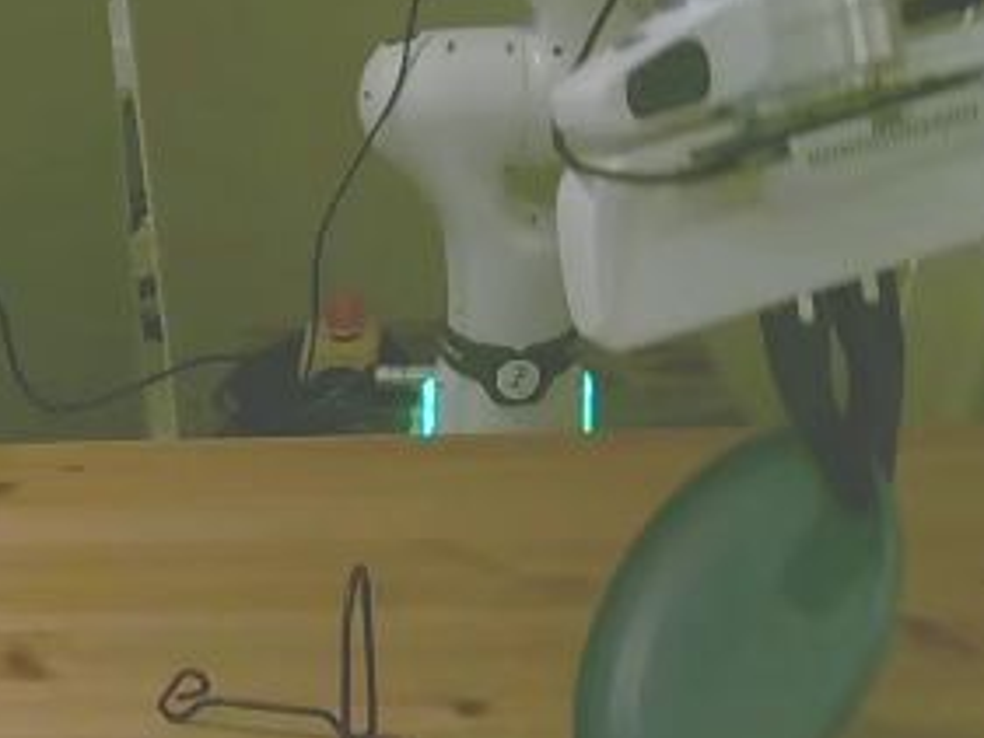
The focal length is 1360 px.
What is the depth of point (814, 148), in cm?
51.3
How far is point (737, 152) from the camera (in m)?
0.505
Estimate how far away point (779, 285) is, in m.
0.524
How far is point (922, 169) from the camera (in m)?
0.517
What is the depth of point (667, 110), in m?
0.486
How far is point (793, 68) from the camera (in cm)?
47.8
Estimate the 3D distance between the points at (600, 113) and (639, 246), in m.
0.054
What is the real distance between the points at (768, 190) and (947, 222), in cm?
7.3
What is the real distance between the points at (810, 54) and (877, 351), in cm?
12.7
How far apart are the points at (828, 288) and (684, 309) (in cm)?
6.1
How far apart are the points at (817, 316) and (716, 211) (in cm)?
6.2
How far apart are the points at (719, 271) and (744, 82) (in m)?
0.071
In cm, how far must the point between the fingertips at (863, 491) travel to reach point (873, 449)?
2.4
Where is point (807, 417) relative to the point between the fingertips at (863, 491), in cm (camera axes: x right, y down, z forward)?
-2.7, -3.0, -1.0
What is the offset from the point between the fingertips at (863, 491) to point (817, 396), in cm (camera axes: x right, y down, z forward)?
-2.9, -3.7, -2.6
